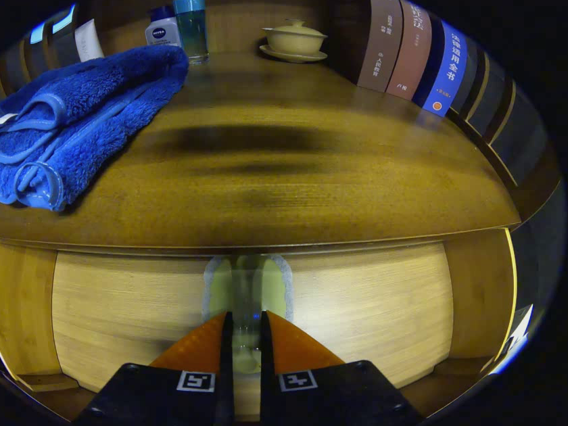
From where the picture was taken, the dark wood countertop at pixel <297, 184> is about 10.5 centimeters away.
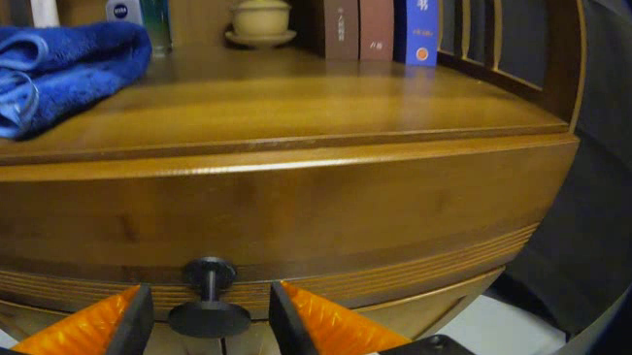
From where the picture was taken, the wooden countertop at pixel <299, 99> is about 17.9 centimeters away.
